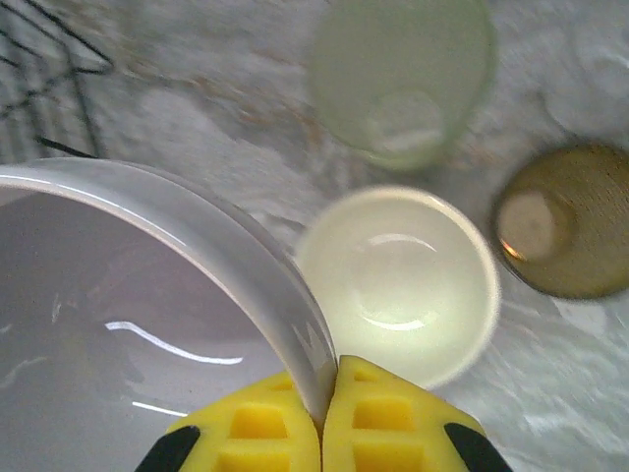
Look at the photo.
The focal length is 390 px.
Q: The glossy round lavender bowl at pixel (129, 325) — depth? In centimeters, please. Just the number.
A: 13.4
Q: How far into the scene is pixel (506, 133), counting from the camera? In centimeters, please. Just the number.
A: 25.3
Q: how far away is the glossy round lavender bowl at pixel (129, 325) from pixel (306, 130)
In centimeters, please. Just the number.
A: 20.1
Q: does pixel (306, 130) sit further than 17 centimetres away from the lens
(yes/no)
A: yes
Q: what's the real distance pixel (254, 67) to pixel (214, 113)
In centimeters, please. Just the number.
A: 4.8
